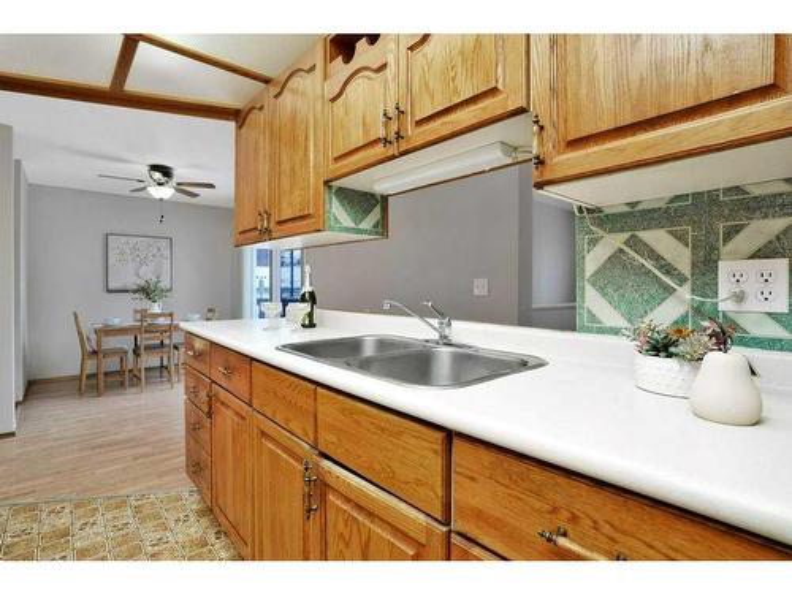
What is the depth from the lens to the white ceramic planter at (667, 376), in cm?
80.9
